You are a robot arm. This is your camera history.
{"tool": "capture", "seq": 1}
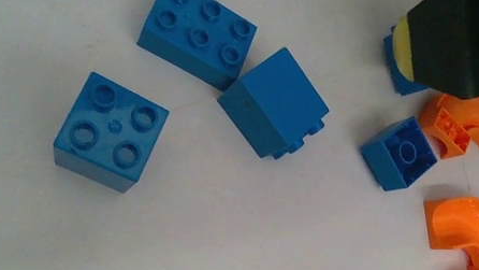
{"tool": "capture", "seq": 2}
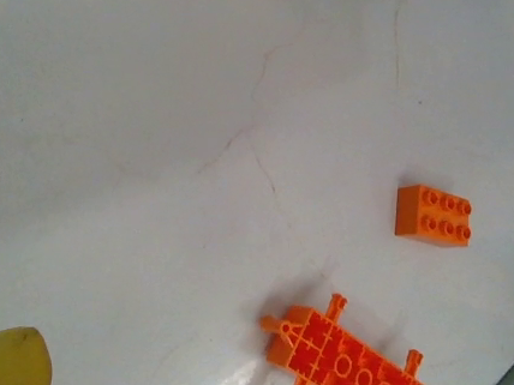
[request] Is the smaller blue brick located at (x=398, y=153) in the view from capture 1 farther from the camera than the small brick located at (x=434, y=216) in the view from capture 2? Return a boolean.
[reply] false
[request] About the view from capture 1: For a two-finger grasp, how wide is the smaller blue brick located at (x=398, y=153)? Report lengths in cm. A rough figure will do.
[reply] around 4 cm
